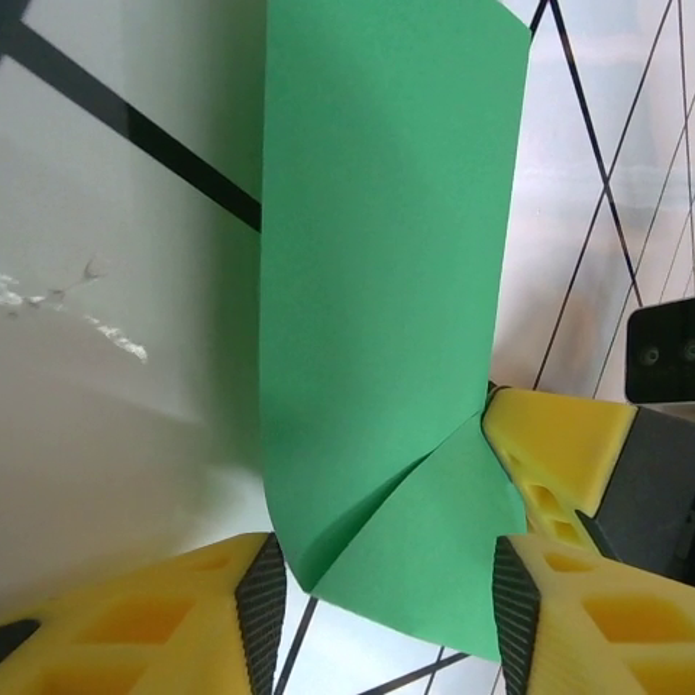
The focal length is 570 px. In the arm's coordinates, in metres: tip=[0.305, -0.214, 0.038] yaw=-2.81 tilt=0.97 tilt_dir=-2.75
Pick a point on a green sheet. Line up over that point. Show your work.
Green sheet: at (394, 97)
Spot straight below the gripper: (285, 506)
Gap right in the image: about 0.031 m
Gap up in the image: about 0.069 m
Image right, in the arm's axes = (cos(yaw), sin(yaw)) = (cos(-2.81), sin(-2.81)) = (-0.946, -0.326)
Image up, in the arm's axes = (-sin(yaw), cos(yaw)) = (0.326, -0.946)
Move = gap right * image right + gap up * image up = 0.031 * (-0.946, -0.326) + 0.069 * (0.326, -0.946) = (-0.007, -0.075) m
New position = tip + move = (0.305, -0.214) + (-0.007, -0.075) = (0.298, -0.289) m
Distance to move = sqrt((-0.007)^2 + (-0.075)^2) = 0.075 m
Lined up before the move (within 0.02 m)? 0.075 >= 0.02, so no
